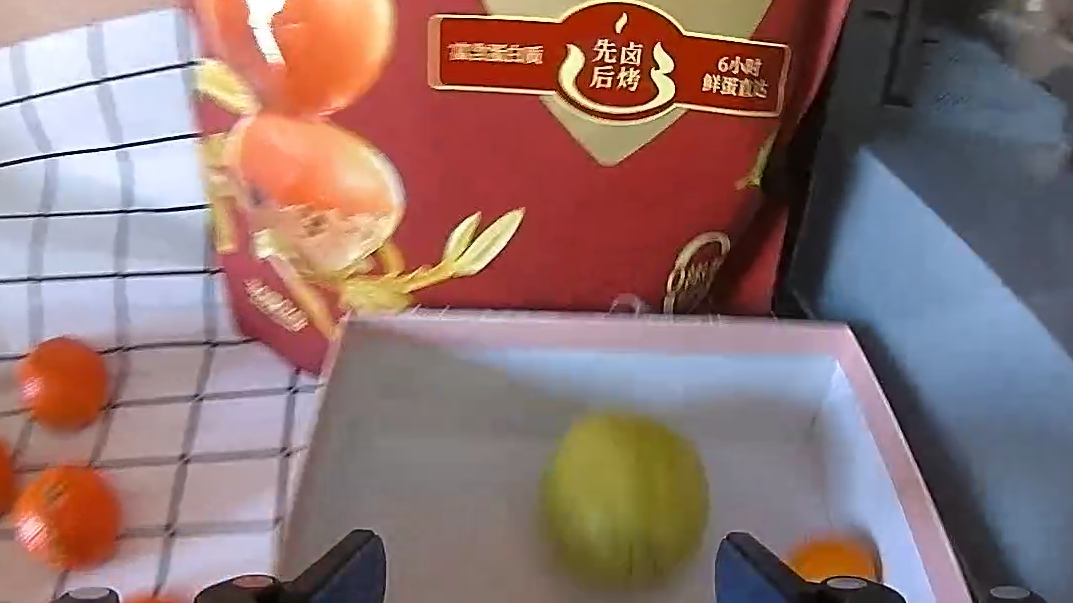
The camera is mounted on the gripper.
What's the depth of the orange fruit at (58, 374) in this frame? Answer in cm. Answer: I'd say 29 cm.
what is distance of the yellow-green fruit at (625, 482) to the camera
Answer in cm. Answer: It's roughly 23 cm from the lens.
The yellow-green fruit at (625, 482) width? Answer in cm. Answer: About 6 cm.
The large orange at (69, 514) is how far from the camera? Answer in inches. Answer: The depth is 9 in.
